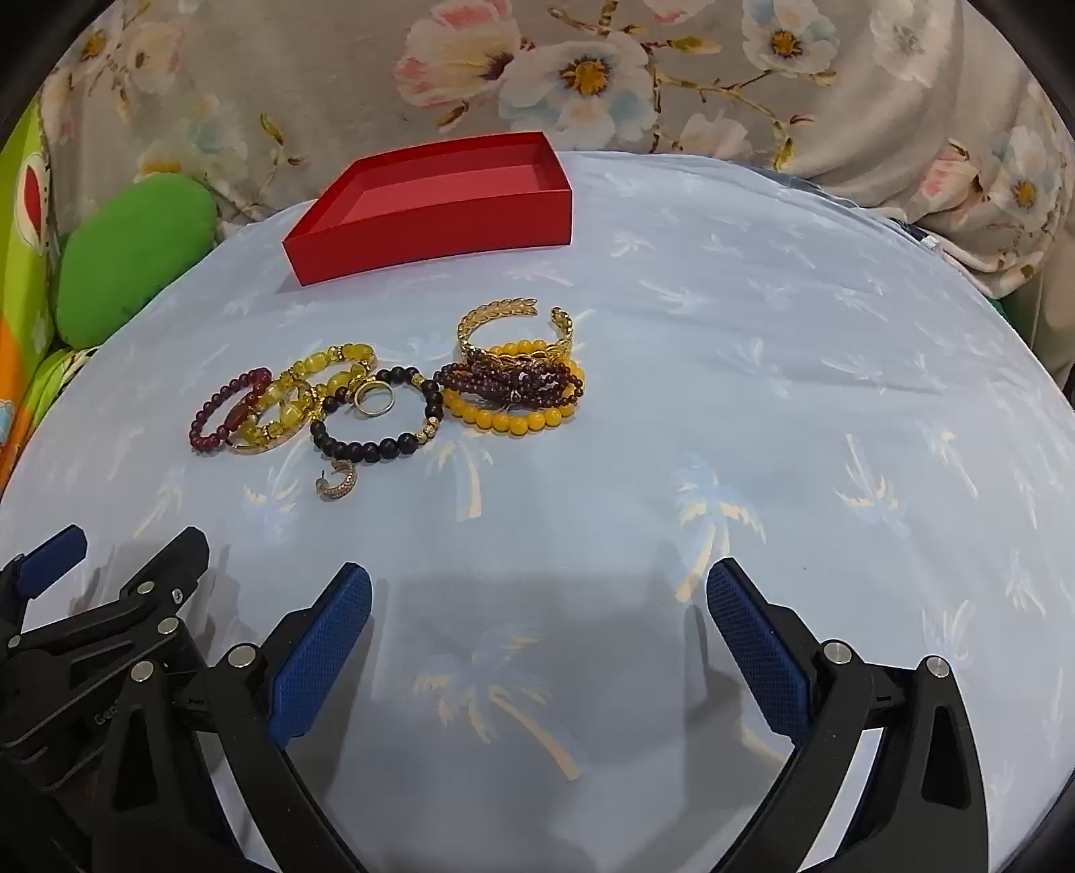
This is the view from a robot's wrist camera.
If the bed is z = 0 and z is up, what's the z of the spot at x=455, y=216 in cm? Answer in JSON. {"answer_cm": 3.3}
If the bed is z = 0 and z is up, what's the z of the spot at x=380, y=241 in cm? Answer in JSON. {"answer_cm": 2.2}
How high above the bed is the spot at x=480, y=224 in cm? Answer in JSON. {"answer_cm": 2.2}
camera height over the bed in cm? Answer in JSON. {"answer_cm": 12.6}
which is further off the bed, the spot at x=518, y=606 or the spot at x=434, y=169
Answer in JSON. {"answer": "spot at x=434, y=169"}
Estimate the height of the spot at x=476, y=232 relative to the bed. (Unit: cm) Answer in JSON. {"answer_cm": 1.5}
